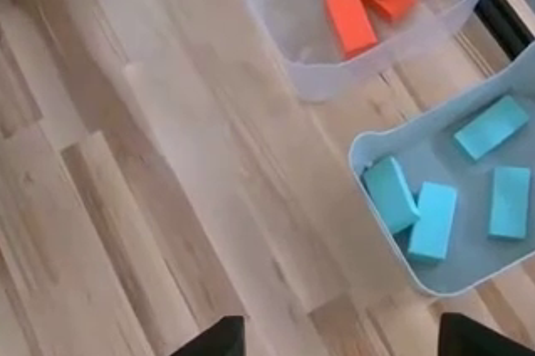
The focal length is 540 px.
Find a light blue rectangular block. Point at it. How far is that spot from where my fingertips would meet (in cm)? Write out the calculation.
Where the fingertips would meet: at (349, 336), depth ~ 10.9 cm
Light blue rectangular block: at (509, 222), depth ~ 45.0 cm
Ahead = object depth - fingertip depth = 45.0 - 10.9 = 34.1 cm
Right of the fingertips ~ 16.5 cm
Down from the fingertips ~ -3.6 cm
Total distance = sqrt(ahead**2 + right**2 + down**2) = sqrt(34.1**2 + 16.5**2 + (-3.6)**2) = 38.1 cm
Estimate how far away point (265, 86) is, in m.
0.514
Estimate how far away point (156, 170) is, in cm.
50.4
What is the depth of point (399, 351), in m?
0.453
